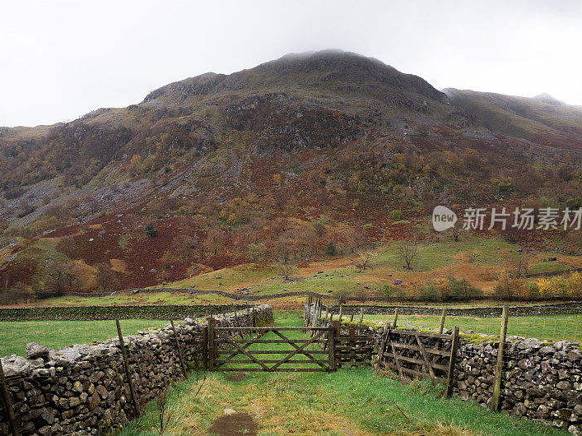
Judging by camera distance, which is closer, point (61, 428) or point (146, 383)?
point (61, 428)

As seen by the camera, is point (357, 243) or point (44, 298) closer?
point (44, 298)

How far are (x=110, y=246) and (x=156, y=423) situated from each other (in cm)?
7644

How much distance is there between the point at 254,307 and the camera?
30.3m

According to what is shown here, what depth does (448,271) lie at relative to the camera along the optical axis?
181 feet

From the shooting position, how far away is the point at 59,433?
596cm

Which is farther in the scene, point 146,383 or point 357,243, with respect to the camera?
point 357,243

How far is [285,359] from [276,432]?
5208 mm

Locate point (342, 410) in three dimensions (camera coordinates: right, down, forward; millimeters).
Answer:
(1588, 6030, 9886)

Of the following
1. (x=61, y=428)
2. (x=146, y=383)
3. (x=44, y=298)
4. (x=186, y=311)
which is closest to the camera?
(x=61, y=428)

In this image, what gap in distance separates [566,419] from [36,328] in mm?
27477

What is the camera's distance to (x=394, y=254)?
223 feet

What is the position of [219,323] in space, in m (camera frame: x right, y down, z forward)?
(-4.39, 6.49, 19.16)

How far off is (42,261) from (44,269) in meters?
3.19

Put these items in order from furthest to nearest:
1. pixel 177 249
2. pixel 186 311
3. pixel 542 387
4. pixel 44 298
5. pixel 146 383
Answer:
pixel 177 249
pixel 44 298
pixel 186 311
pixel 146 383
pixel 542 387

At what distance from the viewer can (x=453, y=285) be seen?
44297 mm

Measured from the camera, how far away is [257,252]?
71671 mm

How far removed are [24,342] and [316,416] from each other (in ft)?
41.4

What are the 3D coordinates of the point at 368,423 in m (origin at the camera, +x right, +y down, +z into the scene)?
(2.11, 5.65, 8.68)

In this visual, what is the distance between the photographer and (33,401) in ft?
18.5

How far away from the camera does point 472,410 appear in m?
8.97

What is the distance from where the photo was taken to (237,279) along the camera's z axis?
6118cm

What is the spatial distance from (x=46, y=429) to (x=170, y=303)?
4462 cm
